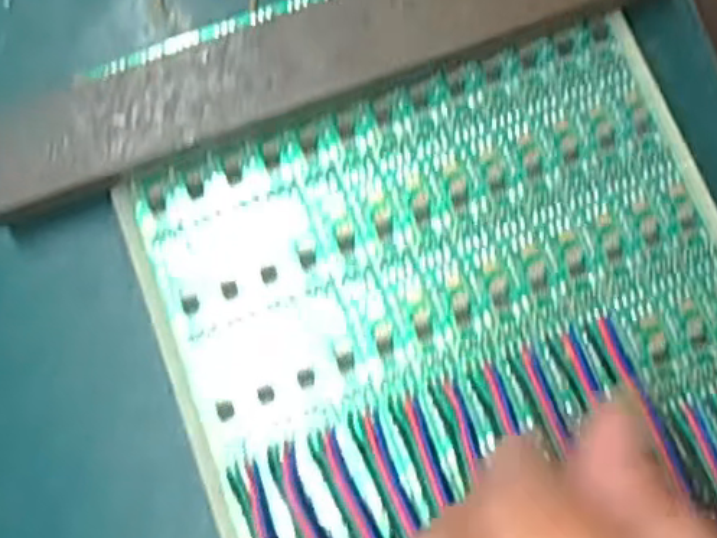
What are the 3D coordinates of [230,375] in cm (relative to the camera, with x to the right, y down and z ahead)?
(-3.6, 3.0, 26.5)

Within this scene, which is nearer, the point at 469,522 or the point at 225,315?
the point at 469,522

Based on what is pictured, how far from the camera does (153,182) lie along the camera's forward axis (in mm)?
281

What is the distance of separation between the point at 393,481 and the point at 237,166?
0.104 meters

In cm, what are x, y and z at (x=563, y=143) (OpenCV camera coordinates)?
(6.2, -3.8, 26.2)

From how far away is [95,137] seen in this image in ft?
0.872

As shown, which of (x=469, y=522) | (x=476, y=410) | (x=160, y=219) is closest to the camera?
(x=469, y=522)

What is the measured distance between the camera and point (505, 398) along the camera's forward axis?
0.251 m

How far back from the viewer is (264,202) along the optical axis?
0.274 metres

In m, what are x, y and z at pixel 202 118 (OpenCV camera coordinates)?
(-0.044, -0.043, 0.265)

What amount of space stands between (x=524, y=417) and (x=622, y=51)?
11.6 centimetres

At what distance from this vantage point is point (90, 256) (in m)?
0.281

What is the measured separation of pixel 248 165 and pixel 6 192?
6.6 centimetres

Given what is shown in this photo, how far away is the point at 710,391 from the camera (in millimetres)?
242

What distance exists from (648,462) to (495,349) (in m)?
0.079

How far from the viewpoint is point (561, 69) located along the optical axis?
0.878 feet

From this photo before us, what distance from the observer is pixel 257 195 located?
0.902 feet

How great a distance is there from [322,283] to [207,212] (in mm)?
41

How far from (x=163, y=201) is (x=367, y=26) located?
80 mm

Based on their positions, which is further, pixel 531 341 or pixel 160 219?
pixel 160 219

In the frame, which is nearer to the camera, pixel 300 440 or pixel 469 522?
pixel 469 522

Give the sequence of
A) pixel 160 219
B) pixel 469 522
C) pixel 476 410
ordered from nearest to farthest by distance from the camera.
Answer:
1. pixel 469 522
2. pixel 476 410
3. pixel 160 219

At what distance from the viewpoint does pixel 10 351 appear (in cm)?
27.7
